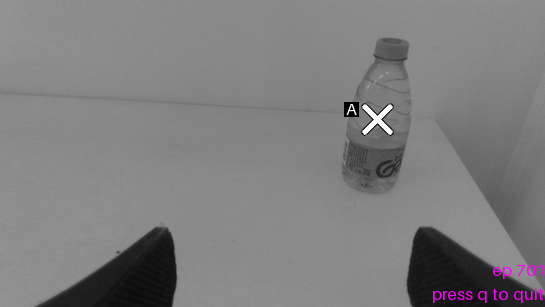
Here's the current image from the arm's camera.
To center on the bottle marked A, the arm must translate right.
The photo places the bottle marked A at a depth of 0.388 m.
